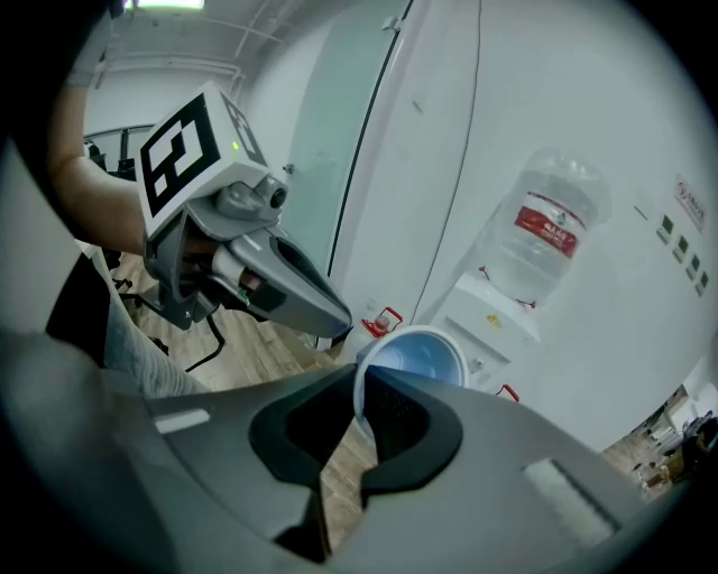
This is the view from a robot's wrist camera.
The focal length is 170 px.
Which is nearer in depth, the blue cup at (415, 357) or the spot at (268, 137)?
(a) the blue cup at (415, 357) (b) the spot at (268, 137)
a
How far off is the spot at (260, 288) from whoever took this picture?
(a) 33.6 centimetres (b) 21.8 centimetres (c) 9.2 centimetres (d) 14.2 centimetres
c
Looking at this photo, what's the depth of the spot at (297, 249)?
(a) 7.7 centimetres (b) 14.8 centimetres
b
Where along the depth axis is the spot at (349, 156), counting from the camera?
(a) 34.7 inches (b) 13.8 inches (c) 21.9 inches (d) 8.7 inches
c
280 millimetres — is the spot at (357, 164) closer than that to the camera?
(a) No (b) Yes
a
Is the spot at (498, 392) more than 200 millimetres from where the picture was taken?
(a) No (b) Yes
b
